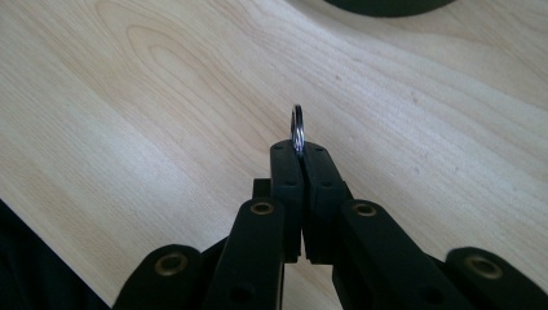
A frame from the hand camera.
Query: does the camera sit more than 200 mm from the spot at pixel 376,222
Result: No
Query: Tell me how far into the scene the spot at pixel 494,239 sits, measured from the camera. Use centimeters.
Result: ~15.6 cm
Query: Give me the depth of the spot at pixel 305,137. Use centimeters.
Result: ~16.8 cm
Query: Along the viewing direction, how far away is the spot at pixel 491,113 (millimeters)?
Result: ~162 mm
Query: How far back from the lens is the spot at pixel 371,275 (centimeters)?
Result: ~5.6 cm
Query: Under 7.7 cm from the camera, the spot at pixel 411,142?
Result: No
